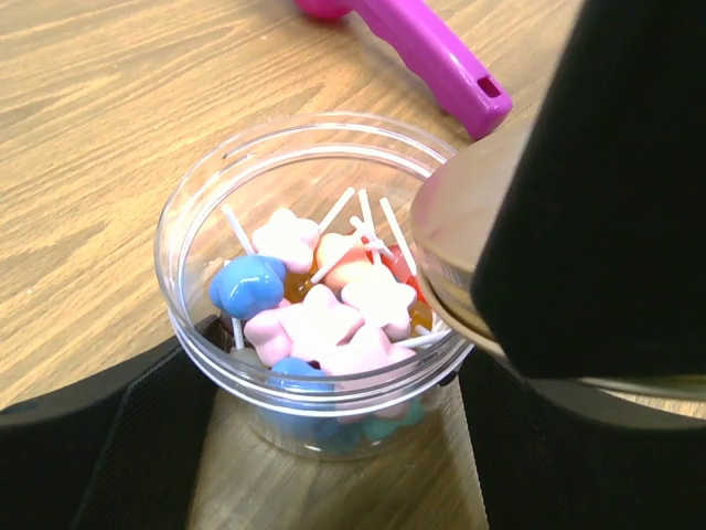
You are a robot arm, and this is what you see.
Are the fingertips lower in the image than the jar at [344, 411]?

no

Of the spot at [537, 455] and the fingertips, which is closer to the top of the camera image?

the fingertips

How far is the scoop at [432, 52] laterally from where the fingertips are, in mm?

right 46 millimetres

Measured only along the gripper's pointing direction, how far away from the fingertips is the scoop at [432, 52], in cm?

14.5 centimetres

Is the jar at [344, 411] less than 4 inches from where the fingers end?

yes

